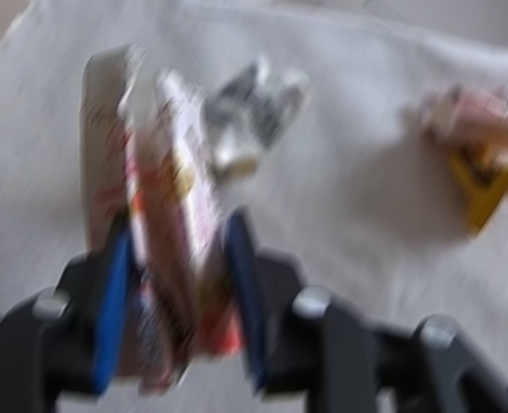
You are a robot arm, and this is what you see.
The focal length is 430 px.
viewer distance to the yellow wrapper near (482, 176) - 0.24 metres
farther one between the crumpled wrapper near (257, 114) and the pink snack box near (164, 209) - The crumpled wrapper
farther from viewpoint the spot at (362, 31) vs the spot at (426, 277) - The spot at (362, 31)
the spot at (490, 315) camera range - 0.24 metres
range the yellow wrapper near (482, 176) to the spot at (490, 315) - 0.09 metres
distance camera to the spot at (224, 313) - 0.11 metres
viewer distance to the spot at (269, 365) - 0.08 metres
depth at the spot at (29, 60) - 0.30 metres
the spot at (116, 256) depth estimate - 0.10 metres
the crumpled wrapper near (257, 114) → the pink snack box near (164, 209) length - 0.14 metres
